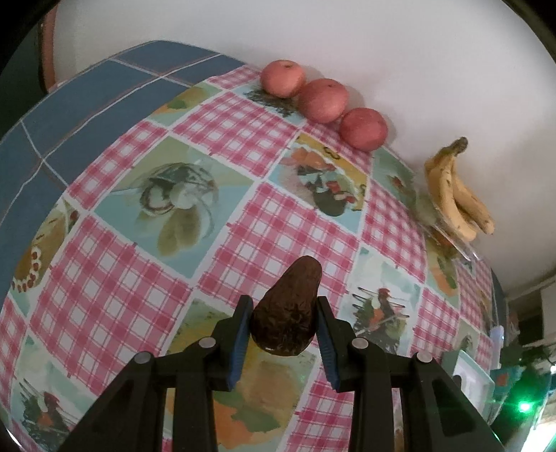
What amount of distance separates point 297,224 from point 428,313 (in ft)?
0.717

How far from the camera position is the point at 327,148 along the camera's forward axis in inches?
11.35

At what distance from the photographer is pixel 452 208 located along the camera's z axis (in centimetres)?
24.4

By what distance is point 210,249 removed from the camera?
17.2 cm

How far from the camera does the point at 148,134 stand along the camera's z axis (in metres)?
0.199

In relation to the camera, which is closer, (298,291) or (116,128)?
(298,291)

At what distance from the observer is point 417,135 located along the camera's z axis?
33.4 cm

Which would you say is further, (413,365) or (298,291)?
(298,291)

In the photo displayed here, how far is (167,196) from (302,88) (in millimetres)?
256

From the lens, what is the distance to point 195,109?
23.7 centimetres

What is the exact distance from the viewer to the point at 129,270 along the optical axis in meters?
0.139

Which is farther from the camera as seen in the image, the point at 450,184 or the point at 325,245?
the point at 450,184

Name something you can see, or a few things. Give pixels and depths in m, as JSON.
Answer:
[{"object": "avocado", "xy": [286, 310], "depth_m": 0.099}]

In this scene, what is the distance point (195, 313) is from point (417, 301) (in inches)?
10.15

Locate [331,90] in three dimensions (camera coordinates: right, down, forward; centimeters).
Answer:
(7.8, -20.2, 27.4)

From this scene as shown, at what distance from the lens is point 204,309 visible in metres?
0.149

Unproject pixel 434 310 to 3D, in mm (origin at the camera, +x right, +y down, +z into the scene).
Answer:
(218, 113, 232)

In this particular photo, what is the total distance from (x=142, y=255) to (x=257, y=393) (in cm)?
14.1
